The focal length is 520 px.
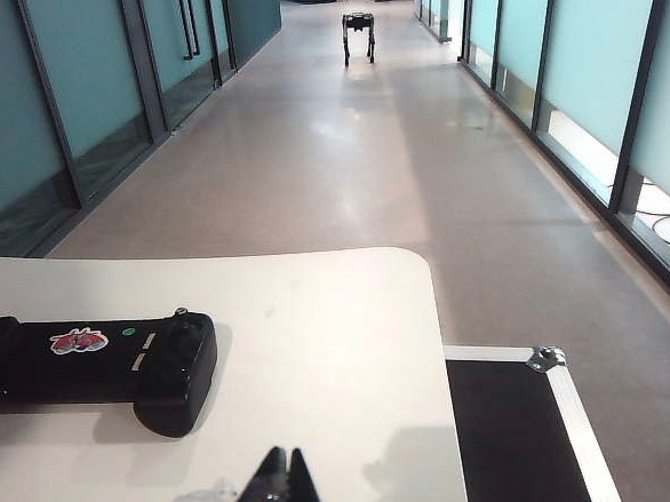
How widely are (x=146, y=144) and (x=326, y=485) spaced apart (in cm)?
320.9

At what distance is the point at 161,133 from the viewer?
3.439 m

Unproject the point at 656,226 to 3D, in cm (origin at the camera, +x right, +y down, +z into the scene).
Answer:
(124.7, -9.3, 203.0)

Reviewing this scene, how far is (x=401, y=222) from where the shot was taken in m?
2.266

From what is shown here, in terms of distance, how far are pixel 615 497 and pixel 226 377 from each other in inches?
16.29

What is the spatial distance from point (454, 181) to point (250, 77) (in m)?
3.187

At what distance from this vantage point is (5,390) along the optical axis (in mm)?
402

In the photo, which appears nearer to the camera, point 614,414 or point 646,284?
point 614,414

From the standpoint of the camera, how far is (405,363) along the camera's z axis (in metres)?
0.441

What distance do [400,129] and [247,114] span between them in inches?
48.39

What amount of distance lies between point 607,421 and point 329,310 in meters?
1.075

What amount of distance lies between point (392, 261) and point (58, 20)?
238.4 cm

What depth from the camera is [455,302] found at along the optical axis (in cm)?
172.5

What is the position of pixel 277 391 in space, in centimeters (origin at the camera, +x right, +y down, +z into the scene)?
(-4.6, 11.3, 41.8)

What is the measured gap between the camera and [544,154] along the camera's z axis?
2899mm

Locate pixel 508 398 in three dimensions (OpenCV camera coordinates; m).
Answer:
(0.218, 0.186, 0.656)

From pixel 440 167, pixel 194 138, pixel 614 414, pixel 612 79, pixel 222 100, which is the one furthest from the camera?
pixel 222 100

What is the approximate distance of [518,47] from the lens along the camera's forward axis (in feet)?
11.104

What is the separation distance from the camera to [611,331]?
1567 mm

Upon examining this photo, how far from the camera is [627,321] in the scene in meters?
1.602

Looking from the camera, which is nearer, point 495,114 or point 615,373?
point 615,373

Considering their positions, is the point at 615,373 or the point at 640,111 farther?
the point at 640,111

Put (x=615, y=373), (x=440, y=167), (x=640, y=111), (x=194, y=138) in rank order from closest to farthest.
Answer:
(x=615, y=373) → (x=640, y=111) → (x=440, y=167) → (x=194, y=138)
